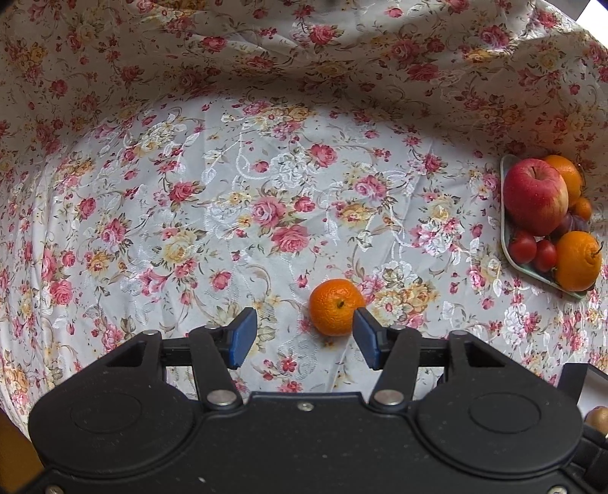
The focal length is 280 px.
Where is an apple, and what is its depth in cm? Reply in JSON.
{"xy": [535, 192], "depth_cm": 19.2}
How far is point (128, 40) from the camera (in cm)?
20.1
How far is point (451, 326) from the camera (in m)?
0.215
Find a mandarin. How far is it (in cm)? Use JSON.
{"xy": [334, 301], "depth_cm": 18.7}
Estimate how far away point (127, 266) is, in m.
0.209
